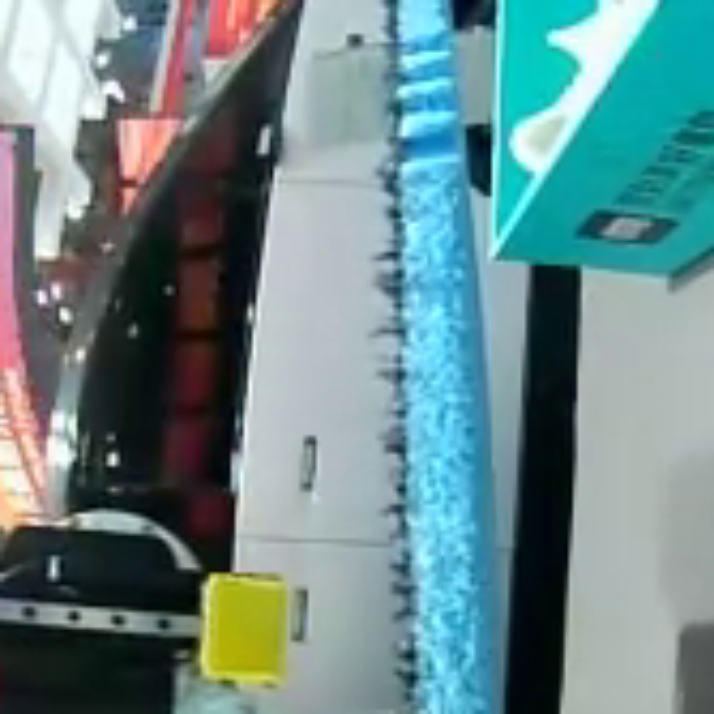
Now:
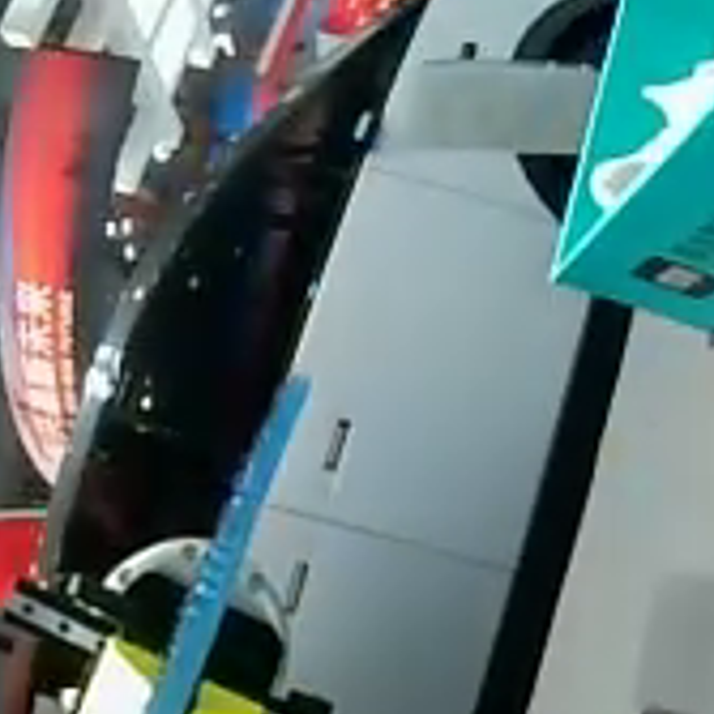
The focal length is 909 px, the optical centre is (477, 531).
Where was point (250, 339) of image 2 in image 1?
[199, 376]
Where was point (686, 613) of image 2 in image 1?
[709, 576]
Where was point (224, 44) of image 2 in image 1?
[113, 91]
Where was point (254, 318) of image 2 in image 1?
[198, 353]
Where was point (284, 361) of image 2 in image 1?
[237, 390]
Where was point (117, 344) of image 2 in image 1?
[70, 408]
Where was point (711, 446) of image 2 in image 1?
[698, 395]
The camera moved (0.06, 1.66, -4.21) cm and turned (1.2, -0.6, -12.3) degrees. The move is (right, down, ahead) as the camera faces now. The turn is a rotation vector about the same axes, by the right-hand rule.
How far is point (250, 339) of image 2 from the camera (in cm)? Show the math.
Same point in image 1: (199, 376)
Lens distortion: too large to triangulate
Depth by eye ≈ 260.2 cm
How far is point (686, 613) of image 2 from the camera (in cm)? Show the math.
Same point in image 1: (709, 576)
Lens distortion: small
Corrected for the turn = (709, 576) rotated by (-1.2, 0.6, 12.3) degrees = (702, 645)
Disparity in y = 645 − 613 = 32 px
Pixels from centre = 645 − 531 = 114 px
Depth = (focal length × move down − pixels from centre × move ahead) / disparity = (909 × 1.66 − 114 × (-4.21)) / 32 = (1508.94 − (-479.94)) / 32 = 1988.88 / 32 = 62.2 cm
